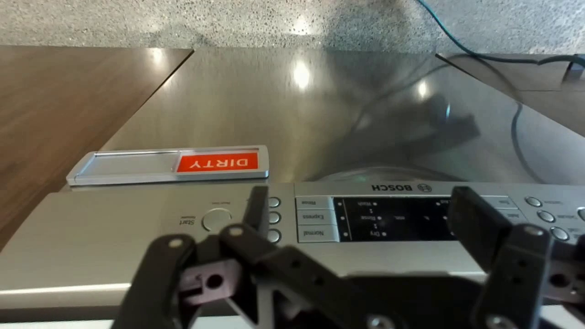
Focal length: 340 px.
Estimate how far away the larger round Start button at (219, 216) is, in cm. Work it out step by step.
Actual size: about 2.2 cm
Edges: (203, 227), (229, 211)
Size in the image = sqrt((229 - 203)^2 + (227 - 211)^2) = 31 px
Distance = focal length * actual size / size in the image = 340 * 2.2 / 31 = 24.1 cm
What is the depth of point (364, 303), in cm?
7.4
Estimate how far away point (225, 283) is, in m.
0.12
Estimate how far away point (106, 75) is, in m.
0.62
